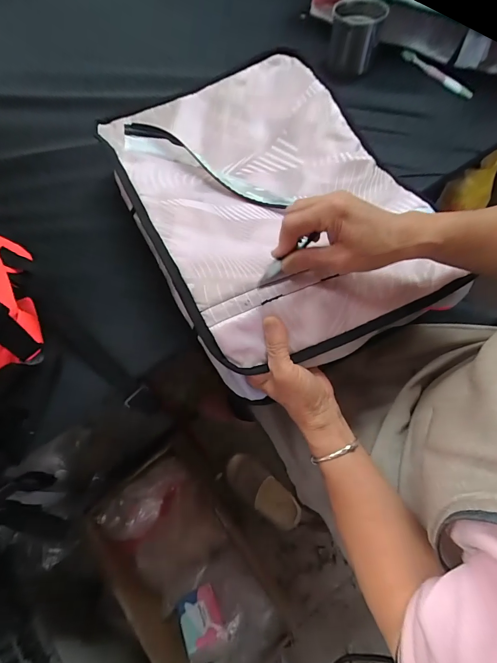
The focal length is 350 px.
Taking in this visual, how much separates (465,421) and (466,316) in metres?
0.300

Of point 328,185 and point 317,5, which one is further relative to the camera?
point 317,5

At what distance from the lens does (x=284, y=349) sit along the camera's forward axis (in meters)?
0.348

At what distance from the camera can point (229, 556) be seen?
85.8 centimetres

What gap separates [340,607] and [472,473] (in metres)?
0.907

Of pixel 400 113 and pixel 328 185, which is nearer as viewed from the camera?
pixel 328 185

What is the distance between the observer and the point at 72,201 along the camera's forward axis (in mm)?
597

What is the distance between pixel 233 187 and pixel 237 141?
0.397ft

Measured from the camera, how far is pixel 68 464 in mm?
816

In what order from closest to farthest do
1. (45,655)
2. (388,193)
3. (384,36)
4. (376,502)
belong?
(376,502), (388,193), (45,655), (384,36)

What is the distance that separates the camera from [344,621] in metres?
0.888

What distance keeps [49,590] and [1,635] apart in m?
0.350

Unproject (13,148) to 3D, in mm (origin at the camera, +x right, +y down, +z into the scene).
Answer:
(-477, -372, 706)

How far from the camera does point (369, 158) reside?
531 millimetres

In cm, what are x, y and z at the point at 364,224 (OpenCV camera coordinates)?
(10.4, -9.5, 31.1)

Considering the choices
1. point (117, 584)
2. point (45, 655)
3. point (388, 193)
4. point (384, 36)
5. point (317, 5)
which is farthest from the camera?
point (317, 5)

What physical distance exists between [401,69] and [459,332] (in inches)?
23.63

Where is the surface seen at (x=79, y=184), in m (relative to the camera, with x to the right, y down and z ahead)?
(-0.300, -0.260, 0.617)

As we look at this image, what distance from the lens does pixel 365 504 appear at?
32.2cm

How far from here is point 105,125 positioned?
529 mm

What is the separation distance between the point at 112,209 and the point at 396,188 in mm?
443

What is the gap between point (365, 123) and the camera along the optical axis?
0.687 metres
